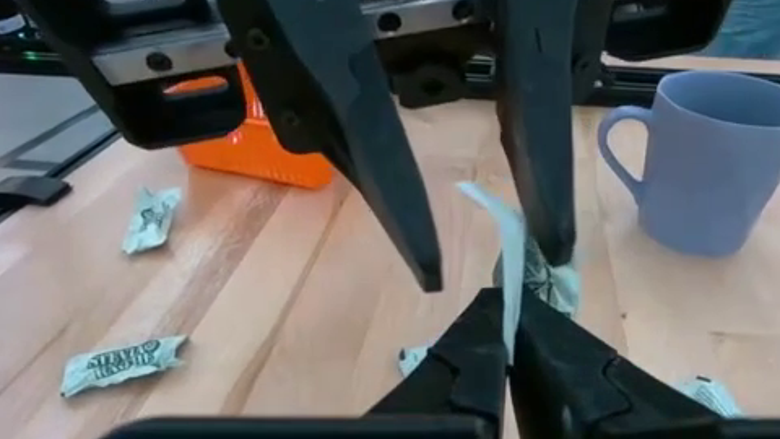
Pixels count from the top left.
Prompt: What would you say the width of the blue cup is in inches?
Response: 4.0 inches

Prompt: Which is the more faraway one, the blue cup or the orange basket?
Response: the orange basket

